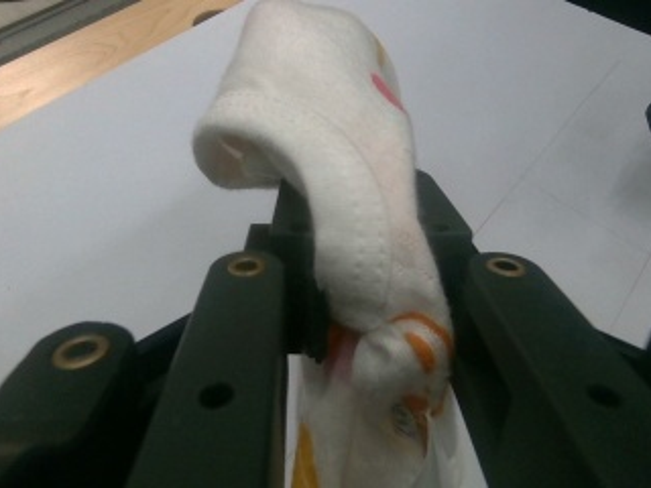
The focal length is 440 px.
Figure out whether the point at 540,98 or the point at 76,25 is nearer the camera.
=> the point at 540,98
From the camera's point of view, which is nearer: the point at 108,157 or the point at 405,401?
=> the point at 405,401
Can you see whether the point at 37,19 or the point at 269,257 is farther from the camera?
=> the point at 37,19
